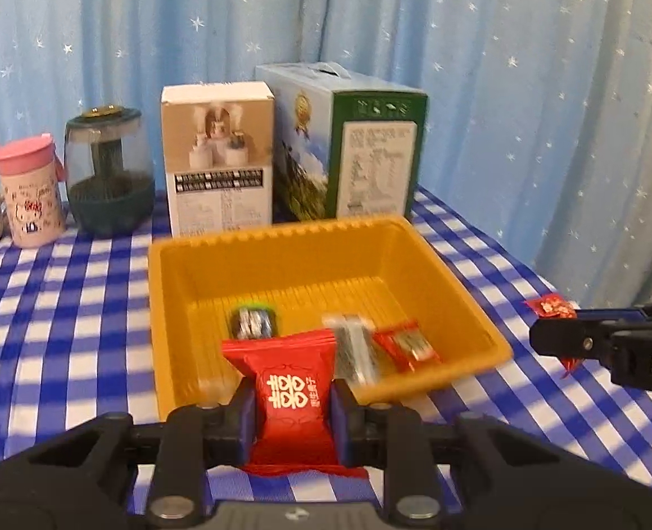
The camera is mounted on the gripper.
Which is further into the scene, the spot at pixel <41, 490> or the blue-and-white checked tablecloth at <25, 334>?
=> The blue-and-white checked tablecloth at <25, 334>
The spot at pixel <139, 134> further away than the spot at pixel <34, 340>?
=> Yes
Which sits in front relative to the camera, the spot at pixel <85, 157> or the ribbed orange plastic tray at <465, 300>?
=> The ribbed orange plastic tray at <465, 300>
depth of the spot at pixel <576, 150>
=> 882 mm
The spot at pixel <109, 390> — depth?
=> 311 mm
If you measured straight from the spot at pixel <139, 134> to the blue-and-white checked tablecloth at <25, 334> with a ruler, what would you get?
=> 296 mm
